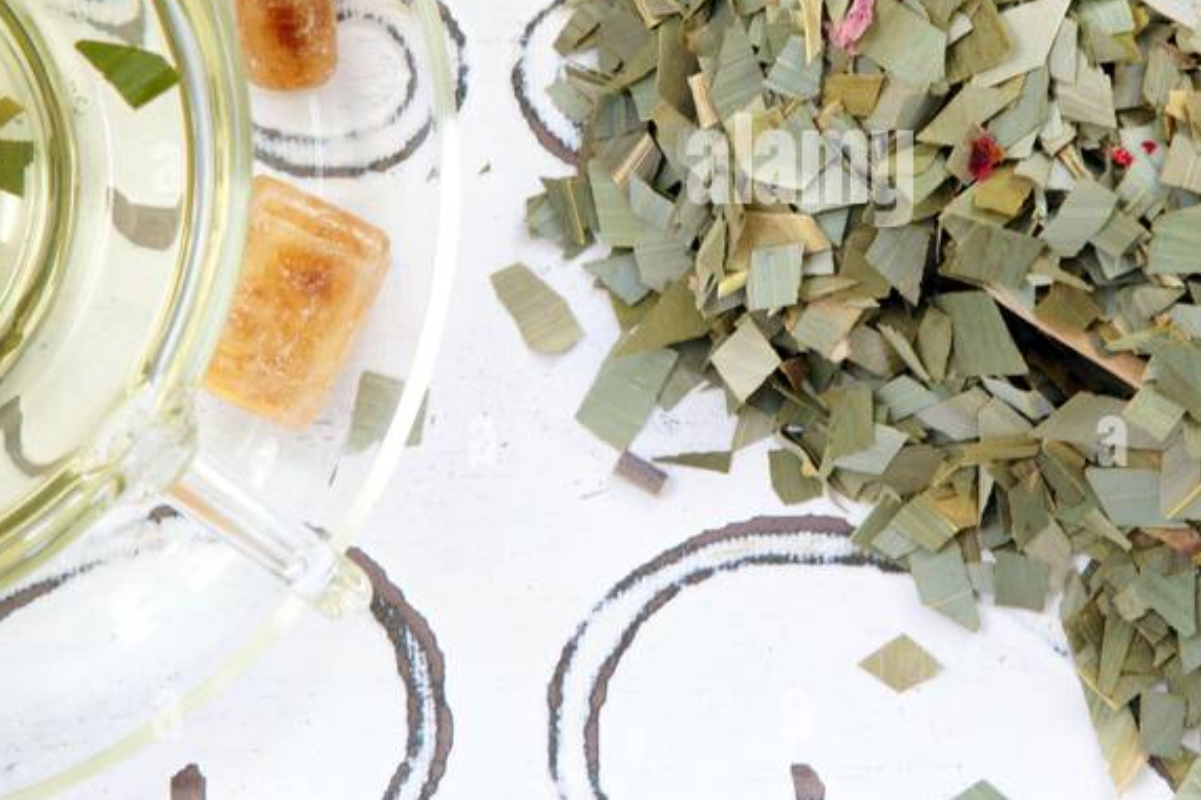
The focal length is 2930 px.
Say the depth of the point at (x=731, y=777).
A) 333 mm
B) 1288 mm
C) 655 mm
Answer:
A) 333 mm
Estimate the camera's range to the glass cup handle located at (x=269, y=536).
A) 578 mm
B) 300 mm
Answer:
B) 300 mm
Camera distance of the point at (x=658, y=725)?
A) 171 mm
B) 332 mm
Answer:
B) 332 mm
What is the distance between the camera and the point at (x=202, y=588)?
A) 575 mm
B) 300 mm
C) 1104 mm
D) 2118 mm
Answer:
B) 300 mm
